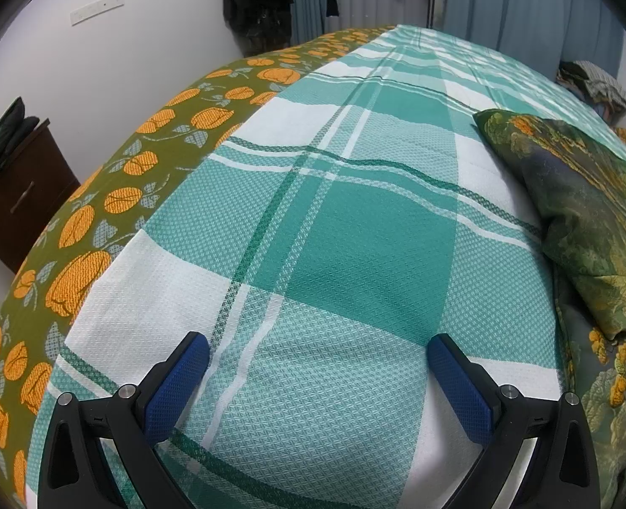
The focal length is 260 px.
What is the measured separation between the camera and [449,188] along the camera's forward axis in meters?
0.152

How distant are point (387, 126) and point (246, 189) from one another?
0.131 metres

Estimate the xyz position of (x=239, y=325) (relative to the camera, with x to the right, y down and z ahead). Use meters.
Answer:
(-0.033, 0.032, 0.111)

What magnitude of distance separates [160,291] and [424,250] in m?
0.142

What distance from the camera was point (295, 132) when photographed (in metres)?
0.191

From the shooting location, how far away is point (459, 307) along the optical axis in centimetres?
11.1

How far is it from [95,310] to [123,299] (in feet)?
0.073

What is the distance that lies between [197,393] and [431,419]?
101 mm

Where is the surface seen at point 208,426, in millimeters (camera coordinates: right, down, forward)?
(-44, 71, 85)

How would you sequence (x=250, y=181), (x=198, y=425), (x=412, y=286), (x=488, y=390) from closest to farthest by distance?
(x=488, y=390), (x=198, y=425), (x=412, y=286), (x=250, y=181)

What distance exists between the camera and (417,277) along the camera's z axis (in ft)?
0.392

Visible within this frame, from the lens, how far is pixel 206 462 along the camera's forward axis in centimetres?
7.6

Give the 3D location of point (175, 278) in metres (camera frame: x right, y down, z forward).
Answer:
(-0.074, 0.012, 0.126)

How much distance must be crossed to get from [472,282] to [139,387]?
15.4 centimetres

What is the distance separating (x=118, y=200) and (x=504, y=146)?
1.063 ft

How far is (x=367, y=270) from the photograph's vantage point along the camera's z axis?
0.121m

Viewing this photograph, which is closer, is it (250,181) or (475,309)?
(475,309)

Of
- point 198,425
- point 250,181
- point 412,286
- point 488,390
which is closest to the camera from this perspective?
point 488,390

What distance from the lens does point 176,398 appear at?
73 millimetres

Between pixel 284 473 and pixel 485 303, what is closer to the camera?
pixel 284 473

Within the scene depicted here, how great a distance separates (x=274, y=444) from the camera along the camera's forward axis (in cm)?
8.1

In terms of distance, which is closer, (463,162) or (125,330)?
(125,330)

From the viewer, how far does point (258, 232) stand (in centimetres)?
13.8
